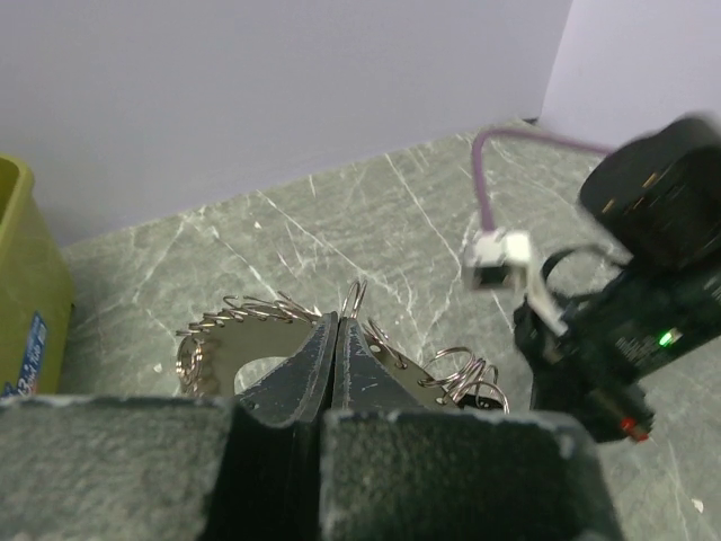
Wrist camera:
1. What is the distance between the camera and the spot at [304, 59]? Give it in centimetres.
61.4 centimetres
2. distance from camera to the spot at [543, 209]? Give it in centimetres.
66.8 centimetres
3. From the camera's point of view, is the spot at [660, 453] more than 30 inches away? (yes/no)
no
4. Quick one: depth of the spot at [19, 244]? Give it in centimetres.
37.0 centimetres
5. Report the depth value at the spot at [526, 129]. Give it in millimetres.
869 millimetres
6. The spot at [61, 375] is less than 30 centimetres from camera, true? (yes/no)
no
